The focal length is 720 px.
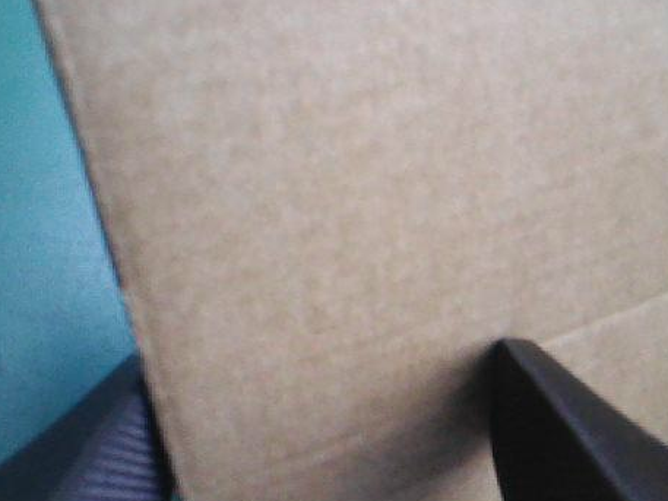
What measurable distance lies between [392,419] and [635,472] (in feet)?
0.140

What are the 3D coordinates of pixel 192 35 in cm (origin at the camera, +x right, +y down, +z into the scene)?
(-1.5, -2.3, 7.7)

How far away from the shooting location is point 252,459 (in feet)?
0.349

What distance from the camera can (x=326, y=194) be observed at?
9.2 centimetres

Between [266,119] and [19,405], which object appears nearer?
[266,119]

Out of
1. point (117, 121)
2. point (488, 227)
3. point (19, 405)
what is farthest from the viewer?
point (19, 405)

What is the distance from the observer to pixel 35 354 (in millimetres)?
321

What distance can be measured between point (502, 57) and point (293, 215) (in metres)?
0.036

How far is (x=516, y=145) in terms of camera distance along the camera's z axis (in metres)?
0.103

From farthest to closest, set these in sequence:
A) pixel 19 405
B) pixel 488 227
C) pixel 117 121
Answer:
pixel 19 405
pixel 488 227
pixel 117 121

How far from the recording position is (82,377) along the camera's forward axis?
0.325 m

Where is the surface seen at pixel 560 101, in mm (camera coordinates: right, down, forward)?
(33, -22, 104)

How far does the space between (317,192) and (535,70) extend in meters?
0.036

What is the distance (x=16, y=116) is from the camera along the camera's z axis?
347 mm

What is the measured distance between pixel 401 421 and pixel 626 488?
0.146 ft

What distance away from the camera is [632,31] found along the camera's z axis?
0.105 meters

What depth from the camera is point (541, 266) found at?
116mm

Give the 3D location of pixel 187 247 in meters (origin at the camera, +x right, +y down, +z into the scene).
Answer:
(-0.018, 0.000, 0.087)

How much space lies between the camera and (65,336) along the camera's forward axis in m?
0.327

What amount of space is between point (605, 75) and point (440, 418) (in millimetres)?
60

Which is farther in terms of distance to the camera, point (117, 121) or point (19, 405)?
point (19, 405)
